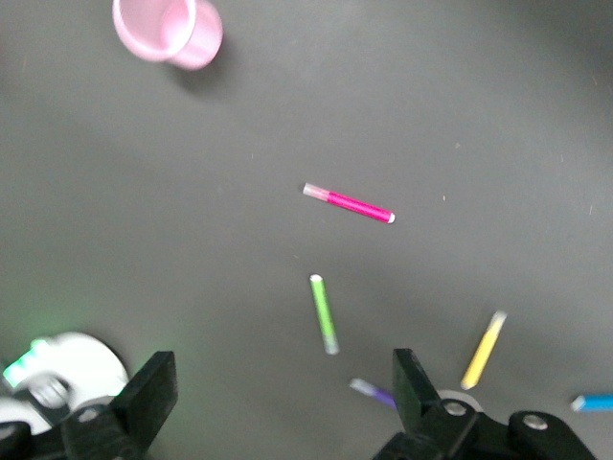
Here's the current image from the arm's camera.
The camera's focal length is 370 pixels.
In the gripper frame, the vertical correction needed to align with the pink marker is 83 mm up.
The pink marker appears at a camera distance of 521 mm.
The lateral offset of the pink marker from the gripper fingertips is 40 mm right.
